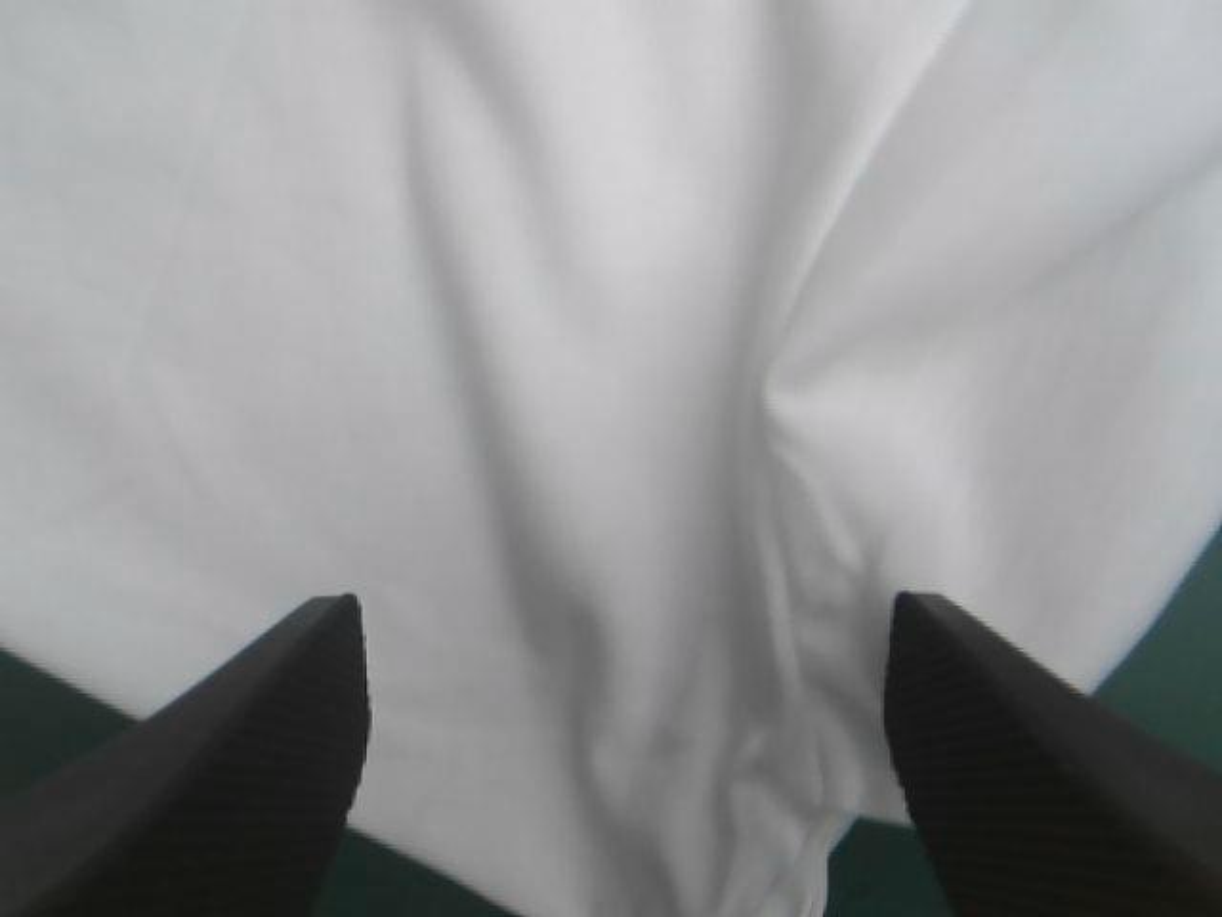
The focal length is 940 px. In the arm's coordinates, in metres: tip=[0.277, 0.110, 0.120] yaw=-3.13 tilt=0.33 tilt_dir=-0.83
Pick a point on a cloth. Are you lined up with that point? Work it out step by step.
Cloth: at (621, 339)
Going straight down, the gripper lands at: (672, 568)
Gap right in the image ≈ -0.010 m
Gap up in the image ≈ 0.040 m
Image right, in the arm's axes = (cos(yaw), sin(yaw)) = (cos(-3.13), sin(-3.13)) = (-1.000, -0.012)
Image up, in the arm's axes = (-sin(yaw), cos(yaw)) = (0.012, -1.000)
Move = gap right · image right + gap up · image up = -0.010 · (-1.000, -0.012) + 0.040 · (0.012, -1.000) = (0.010, -0.040) m
Goal = tip + move = (0.277, 0.110) + (0.010, -0.040) = (0.287, 0.070) m
Distance to move = √(0.010² + (-0.040)²) = 0.041 m
Lined up (within 0.02 m)? 0.041 ≥ 0.02, so no
